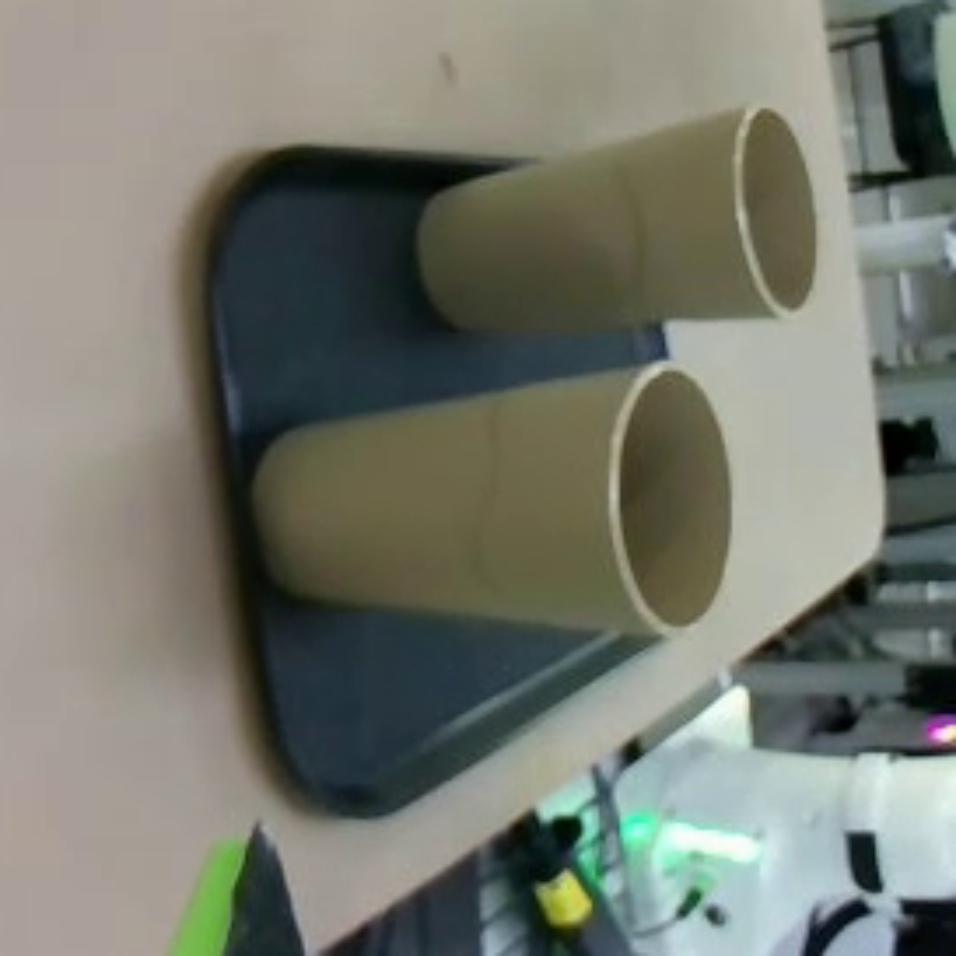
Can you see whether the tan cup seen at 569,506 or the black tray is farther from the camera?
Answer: Of the pair the tan cup seen at 569,506 and the black tray, the one farther out is the black tray.
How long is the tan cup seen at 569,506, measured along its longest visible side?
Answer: Taking its longest dimension, the tan cup seen at 569,506 measures about 16.6 centimetres.
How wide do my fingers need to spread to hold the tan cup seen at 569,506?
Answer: The width of the tan cup seen at 569,506 is 7.2 centimetres.
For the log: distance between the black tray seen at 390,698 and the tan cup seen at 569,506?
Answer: As the crow flies, the black tray seen at 390,698 to the tan cup seen at 569,506 is 18.7 centimetres.
